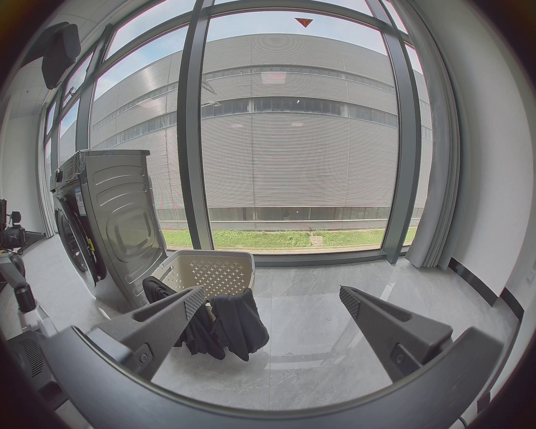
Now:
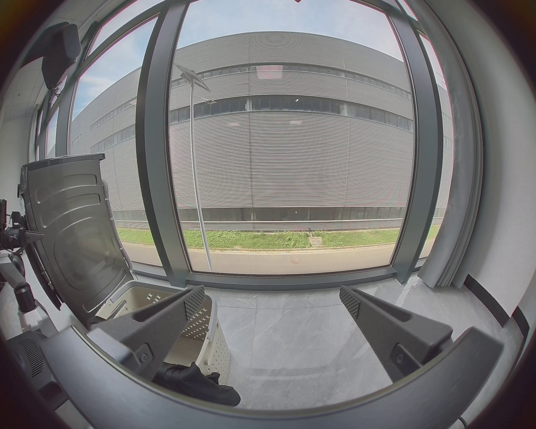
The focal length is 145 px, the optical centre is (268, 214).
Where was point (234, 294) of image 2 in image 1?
hidden
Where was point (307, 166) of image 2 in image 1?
[311, 166]
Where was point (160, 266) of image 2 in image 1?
hidden
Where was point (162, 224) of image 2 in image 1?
[196, 210]
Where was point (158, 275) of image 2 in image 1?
hidden
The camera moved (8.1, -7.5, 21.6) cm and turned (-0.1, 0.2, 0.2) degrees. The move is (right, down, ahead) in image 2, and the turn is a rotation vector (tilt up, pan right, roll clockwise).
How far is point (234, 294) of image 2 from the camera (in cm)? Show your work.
Same point in image 1: hidden, so can't triangulate
Depth by eye ≈ 77.9 cm
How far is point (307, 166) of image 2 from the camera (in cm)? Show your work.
Same point in image 1: (311, 166)
Lens distortion: small
With the camera's turn undone = (311, 166) rotated by (0.1, -0.2, -0.2) degrees = (310, 166)
Parallax in x = 310 − 307 = 3 px, too small to triangulate
Depth by eye ≈ 65.6 cm
